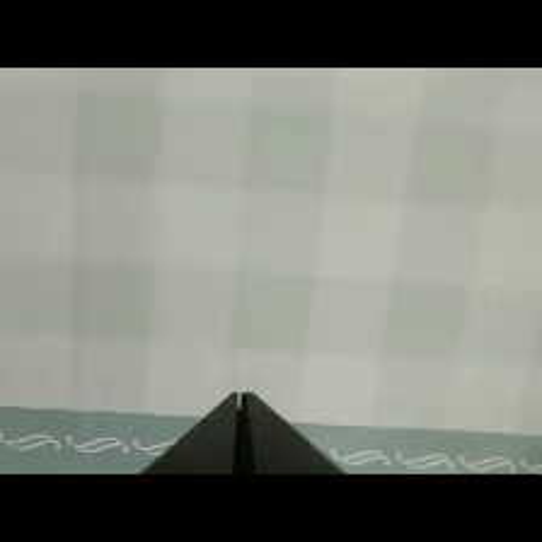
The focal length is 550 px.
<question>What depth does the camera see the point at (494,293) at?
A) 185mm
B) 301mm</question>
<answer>B</answer>
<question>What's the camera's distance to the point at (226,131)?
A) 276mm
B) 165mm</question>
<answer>A</answer>
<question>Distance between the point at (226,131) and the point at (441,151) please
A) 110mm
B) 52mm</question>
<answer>A</answer>
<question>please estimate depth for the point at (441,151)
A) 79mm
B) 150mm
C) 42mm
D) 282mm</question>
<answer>D</answer>
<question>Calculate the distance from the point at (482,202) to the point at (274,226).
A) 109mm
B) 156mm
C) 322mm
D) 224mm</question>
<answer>A</answer>
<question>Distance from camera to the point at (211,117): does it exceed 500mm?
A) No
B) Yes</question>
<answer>A</answer>
